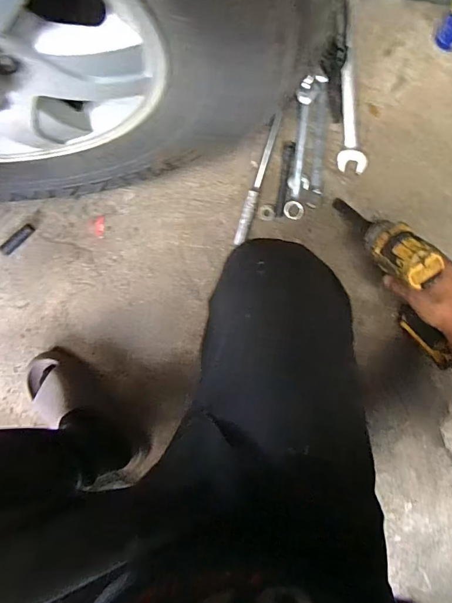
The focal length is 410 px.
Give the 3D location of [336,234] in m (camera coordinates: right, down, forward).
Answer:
(0.197, -0.119, 0.735)

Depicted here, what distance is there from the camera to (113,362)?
806 mm

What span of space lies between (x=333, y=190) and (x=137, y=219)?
0.366 m

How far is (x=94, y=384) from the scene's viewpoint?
2.633ft

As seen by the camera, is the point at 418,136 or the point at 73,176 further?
the point at 418,136

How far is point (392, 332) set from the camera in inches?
29.16

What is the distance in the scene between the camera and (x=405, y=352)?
0.735m

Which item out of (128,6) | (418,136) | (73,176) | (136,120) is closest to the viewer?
(128,6)

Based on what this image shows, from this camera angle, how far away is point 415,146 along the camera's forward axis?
709 millimetres

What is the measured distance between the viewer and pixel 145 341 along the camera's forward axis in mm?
804

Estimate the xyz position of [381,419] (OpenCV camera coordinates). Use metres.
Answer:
(0.289, 0.219, 0.765)

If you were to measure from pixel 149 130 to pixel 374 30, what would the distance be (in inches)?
17.50

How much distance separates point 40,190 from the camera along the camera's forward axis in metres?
0.636

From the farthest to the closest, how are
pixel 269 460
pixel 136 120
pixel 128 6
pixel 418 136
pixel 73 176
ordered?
pixel 418 136
pixel 73 176
pixel 136 120
pixel 269 460
pixel 128 6

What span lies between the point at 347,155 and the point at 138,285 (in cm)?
44.6

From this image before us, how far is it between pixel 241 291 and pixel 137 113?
9.70 inches

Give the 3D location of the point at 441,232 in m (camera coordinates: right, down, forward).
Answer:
(0.377, -0.121, 0.722)

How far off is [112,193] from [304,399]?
1.840 ft

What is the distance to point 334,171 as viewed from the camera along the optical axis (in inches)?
28.37

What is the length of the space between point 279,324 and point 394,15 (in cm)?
58.3

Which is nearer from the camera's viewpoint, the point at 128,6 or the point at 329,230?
the point at 128,6

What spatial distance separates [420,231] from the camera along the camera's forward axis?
729mm
